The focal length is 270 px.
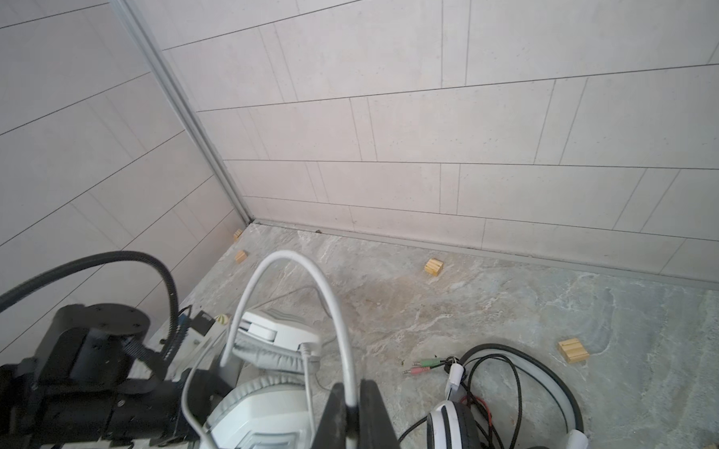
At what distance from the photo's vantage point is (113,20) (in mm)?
587

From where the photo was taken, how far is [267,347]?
0.249 metres

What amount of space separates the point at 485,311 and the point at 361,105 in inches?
17.61

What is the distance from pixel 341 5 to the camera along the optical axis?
45.7cm

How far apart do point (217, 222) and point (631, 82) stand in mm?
948

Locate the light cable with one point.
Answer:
(315, 274)

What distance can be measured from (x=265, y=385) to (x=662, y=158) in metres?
0.609

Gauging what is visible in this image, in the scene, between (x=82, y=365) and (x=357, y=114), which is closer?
(x=82, y=365)

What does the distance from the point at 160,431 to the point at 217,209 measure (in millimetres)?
654

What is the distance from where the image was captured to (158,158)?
2.236 feet

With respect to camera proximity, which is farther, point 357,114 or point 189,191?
point 189,191

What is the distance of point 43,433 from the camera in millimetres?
219

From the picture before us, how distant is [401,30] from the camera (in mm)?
448

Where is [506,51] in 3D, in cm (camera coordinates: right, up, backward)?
(21.4, 23.4, -41.5)

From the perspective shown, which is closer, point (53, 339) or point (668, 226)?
point (53, 339)

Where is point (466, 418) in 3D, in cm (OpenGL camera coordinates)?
(13.3, -22.7, -32.5)

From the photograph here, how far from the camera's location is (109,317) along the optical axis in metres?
0.263

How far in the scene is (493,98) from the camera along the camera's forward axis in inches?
17.98
